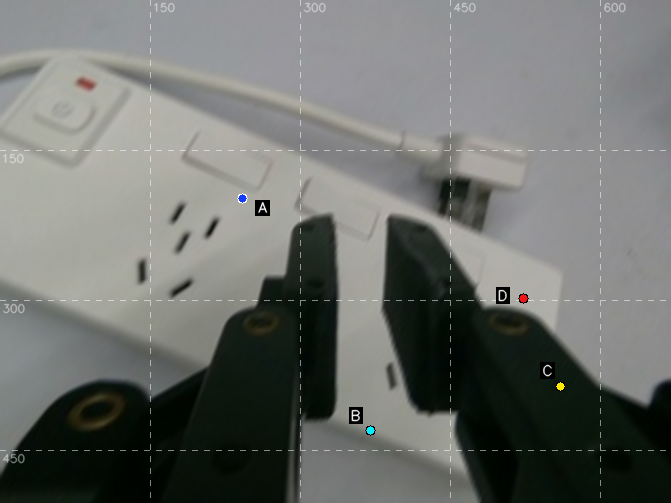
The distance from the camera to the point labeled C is 6.0 centimeters.
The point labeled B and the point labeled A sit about 9.0 centimeters from each other.
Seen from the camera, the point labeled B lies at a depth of 14.4 centimeters.
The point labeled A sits 16.3 centimeters from the camera.
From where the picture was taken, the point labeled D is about 17.5 centimeters away.
